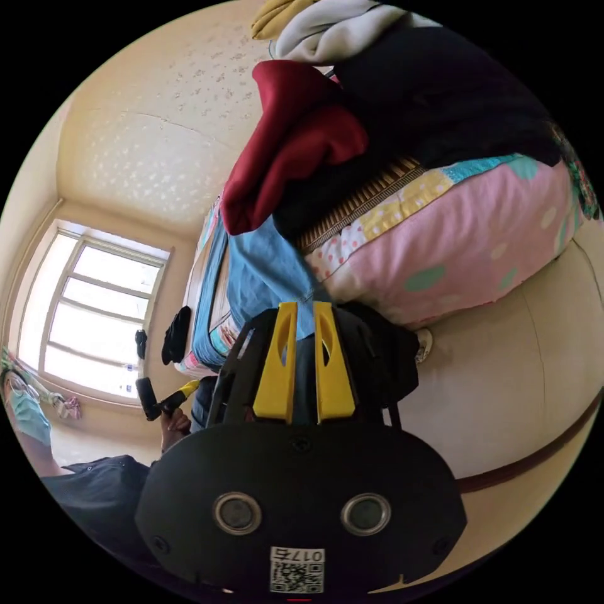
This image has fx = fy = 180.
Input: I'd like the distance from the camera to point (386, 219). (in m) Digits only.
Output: 0.18
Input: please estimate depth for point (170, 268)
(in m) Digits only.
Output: 1.72
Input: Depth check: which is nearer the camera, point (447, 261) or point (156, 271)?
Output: point (447, 261)
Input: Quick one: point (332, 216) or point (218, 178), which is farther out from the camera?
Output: point (218, 178)
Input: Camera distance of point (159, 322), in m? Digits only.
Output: 1.51
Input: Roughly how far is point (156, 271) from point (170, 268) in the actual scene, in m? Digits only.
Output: 0.30
